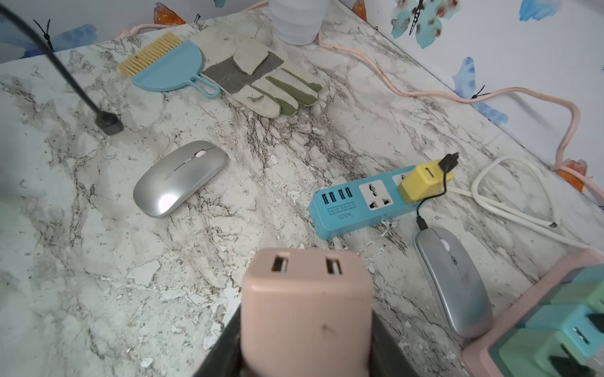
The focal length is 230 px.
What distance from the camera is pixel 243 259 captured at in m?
0.248

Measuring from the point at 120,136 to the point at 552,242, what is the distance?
609mm

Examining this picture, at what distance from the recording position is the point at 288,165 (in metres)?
0.317

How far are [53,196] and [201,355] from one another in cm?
24.1

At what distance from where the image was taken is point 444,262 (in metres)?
0.261

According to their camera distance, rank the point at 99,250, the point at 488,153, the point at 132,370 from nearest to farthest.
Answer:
the point at 132,370, the point at 99,250, the point at 488,153

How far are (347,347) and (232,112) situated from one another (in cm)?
34.5

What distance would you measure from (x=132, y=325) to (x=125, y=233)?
0.090 meters

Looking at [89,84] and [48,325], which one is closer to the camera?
[48,325]

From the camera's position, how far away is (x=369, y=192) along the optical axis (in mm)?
277

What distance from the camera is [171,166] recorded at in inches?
10.37

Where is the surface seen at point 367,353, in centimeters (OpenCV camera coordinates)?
(2.0, 4.7, 6.9)

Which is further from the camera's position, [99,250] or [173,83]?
[173,83]

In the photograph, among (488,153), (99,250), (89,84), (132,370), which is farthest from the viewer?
(488,153)

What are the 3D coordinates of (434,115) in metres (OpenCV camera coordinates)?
(0.239, -0.123, 0.411)

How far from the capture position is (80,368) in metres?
0.189

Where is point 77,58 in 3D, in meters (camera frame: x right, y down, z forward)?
(-0.364, -0.196, 0.359)

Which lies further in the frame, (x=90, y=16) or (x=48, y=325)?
(x=90, y=16)

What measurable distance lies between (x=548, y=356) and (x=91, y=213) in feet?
1.482

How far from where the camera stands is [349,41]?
0.493m

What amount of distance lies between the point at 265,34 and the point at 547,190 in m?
0.559

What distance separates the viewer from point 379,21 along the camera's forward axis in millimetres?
557

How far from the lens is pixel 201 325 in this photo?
21.4cm
